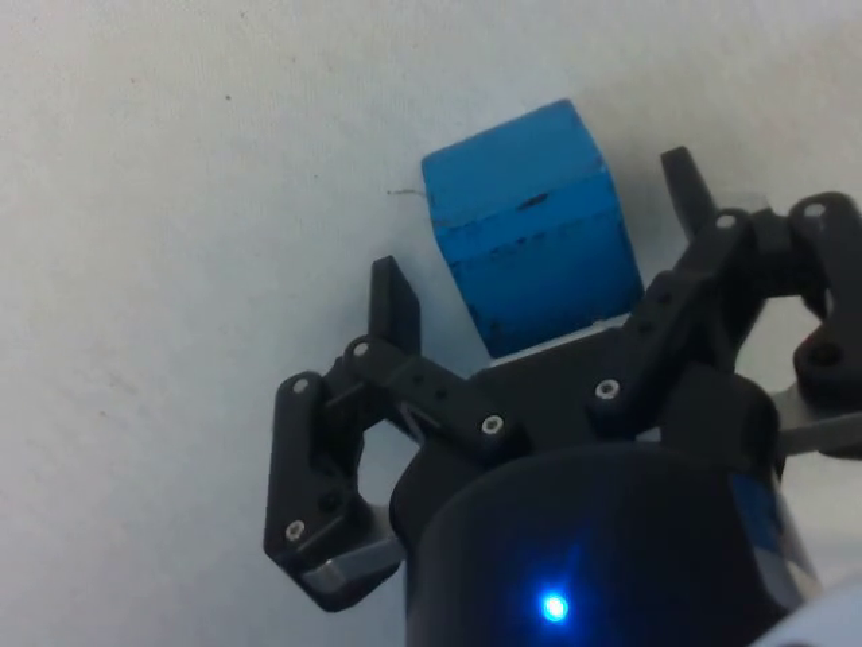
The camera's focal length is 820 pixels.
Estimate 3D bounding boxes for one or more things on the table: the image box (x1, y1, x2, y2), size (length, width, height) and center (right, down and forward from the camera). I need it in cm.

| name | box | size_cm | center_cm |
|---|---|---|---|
| blue wooden cube | [422, 101, 642, 357] | [4.9, 4.8, 5.1] | [3.0, -3.1, 24.8] |

